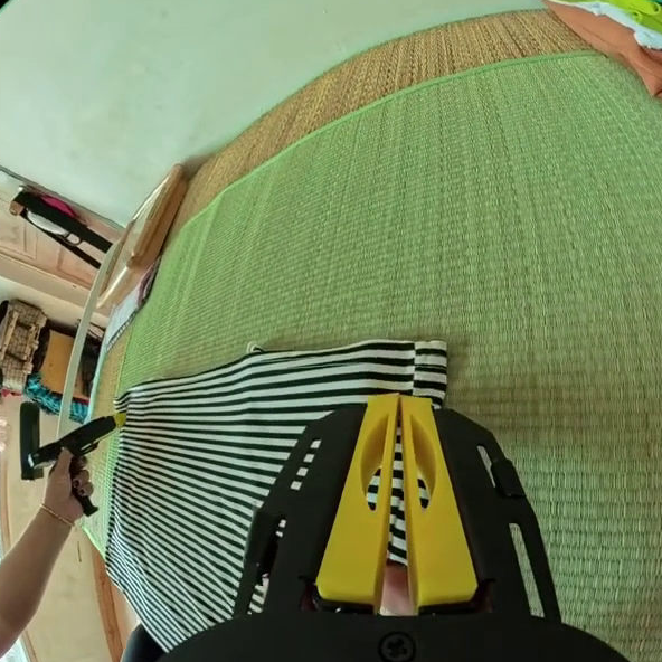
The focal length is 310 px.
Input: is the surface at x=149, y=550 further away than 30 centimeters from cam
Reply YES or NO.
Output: YES
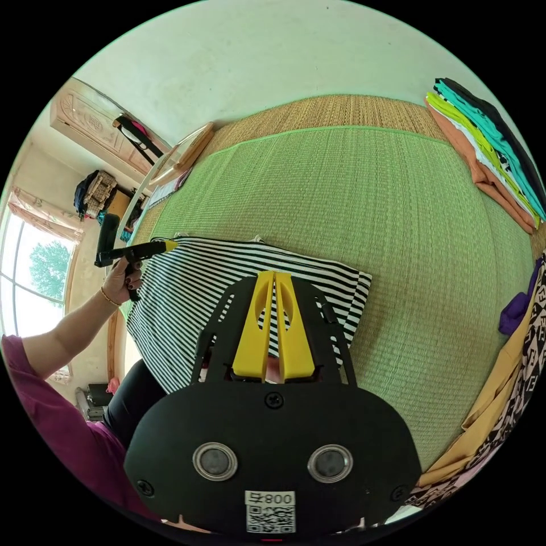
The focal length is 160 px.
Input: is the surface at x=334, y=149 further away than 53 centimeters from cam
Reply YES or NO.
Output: NO
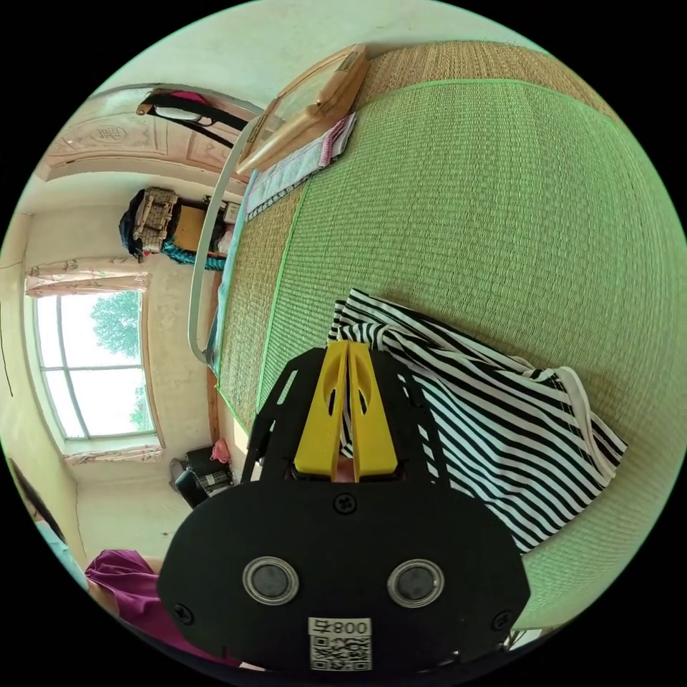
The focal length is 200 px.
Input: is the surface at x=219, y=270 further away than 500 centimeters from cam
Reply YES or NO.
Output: NO
